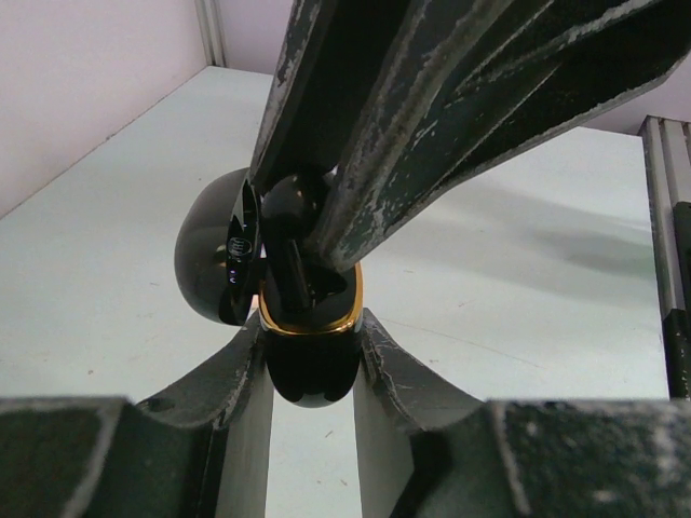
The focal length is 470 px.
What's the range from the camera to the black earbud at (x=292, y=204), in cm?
8.5 centimeters
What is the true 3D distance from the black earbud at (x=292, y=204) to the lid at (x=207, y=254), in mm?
20 millimeters
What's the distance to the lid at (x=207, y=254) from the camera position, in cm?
9.0 centimeters
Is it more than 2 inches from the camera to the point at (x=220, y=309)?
Yes
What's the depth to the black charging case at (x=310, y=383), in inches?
3.9 inches
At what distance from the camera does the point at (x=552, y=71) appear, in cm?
9.1 centimeters
